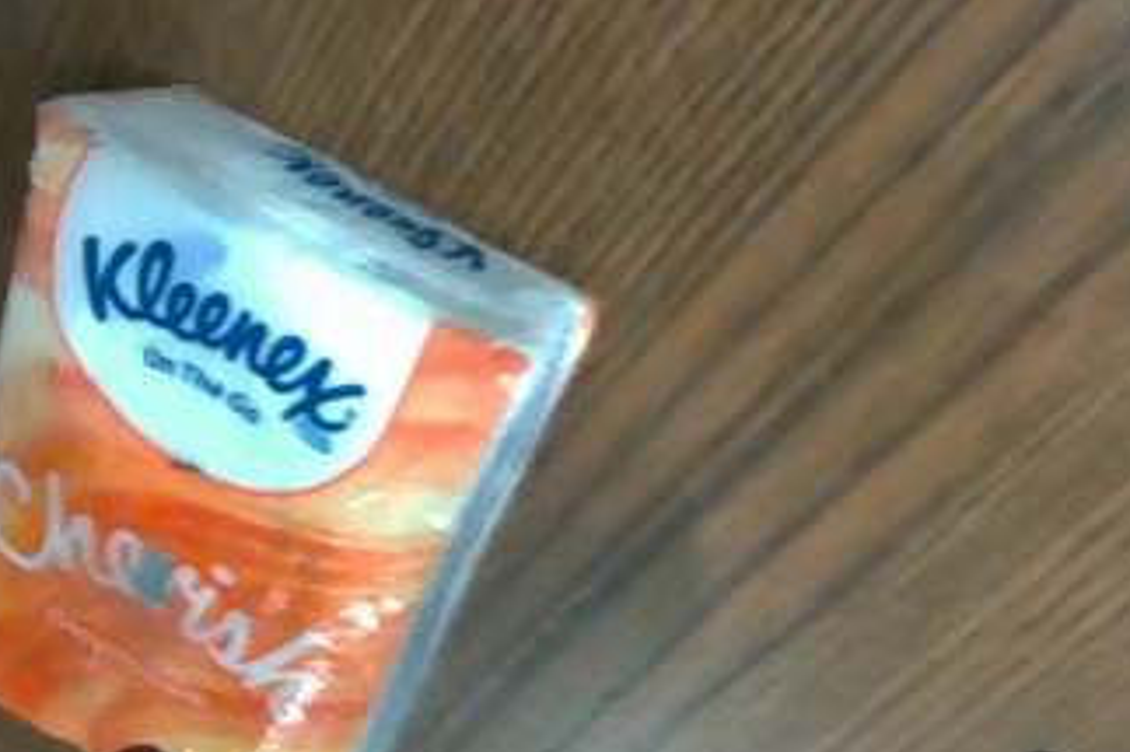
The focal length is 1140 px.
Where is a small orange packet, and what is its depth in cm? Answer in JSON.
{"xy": [285, 365], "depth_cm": 10.6}
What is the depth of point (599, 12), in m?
0.12
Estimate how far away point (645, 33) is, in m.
0.12
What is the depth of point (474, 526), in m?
0.12
